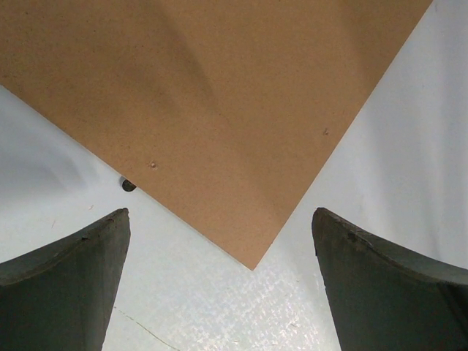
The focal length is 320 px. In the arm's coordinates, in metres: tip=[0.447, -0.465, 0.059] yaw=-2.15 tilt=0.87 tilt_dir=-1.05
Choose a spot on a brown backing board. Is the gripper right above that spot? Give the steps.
Brown backing board: pixel (210, 91)
Spot straight below the gripper: (187, 200)
Offset right in the picture ≈ 0.016 m
Offset up in the picture ≈ 0.064 m
Picture right, in the arm's axes = (cos(yaw), sin(yaw)) = (cos(-2.15), sin(-2.15)) = (-0.547, -0.837)
Picture up, in the arm's axes = (-sin(yaw), cos(yaw)) = (0.837, -0.547)
Move = offset right × picture right + offset up × picture up = 0.016 × (-0.547, -0.837) + 0.064 × (0.837, -0.547) = (0.045, -0.048) m
New position = tip + move = (0.447, -0.465) + (0.045, -0.048) = (0.492, -0.513) m
Length of the move = √(0.045² + (-0.048)²) = 0.066 m
Lined up (within 0.02 m)? 0.066 ≥ 0.02, so no
